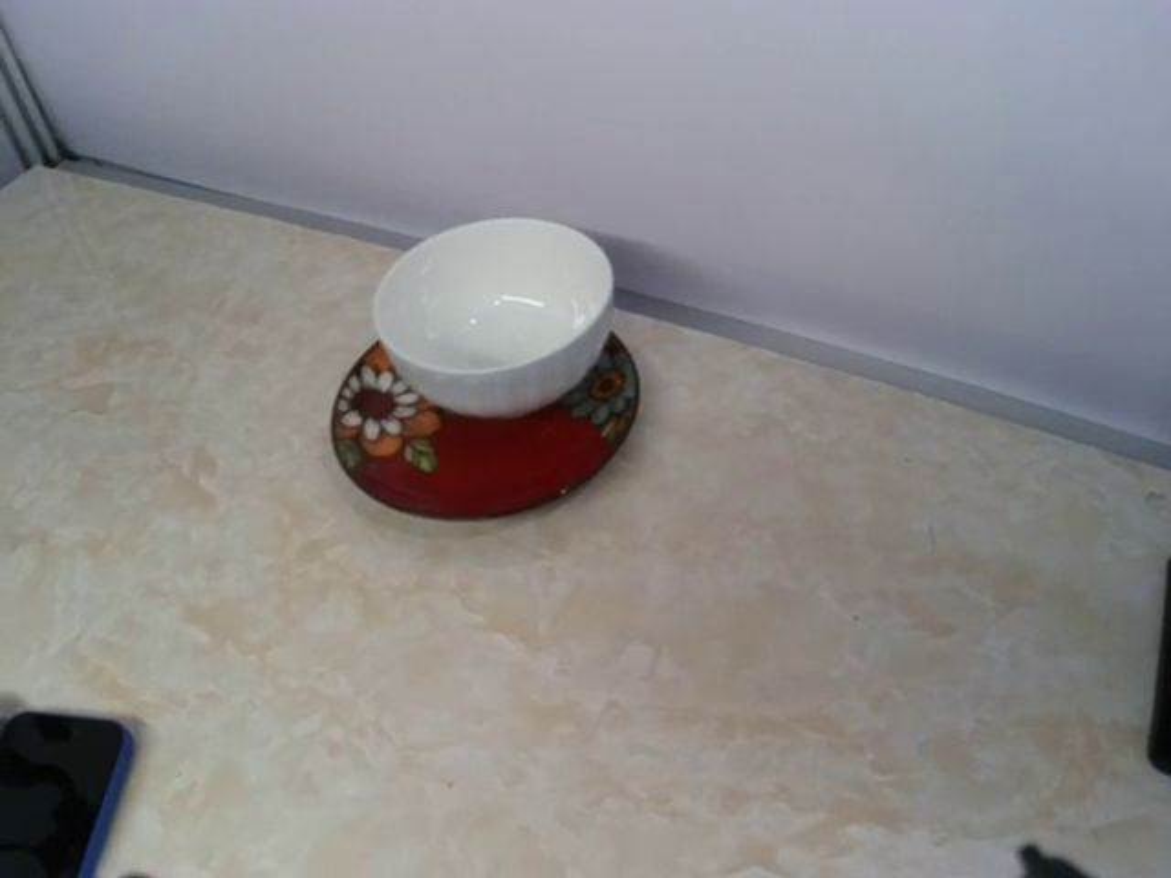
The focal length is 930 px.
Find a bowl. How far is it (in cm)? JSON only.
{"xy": [494, 311], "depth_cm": 49.0}
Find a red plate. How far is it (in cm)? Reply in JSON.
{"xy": [432, 461], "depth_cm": 46.5}
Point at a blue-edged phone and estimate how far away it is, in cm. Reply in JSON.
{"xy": [63, 763], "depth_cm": 36.3}
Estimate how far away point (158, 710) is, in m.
0.389
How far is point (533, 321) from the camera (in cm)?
48.6
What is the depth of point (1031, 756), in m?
0.338
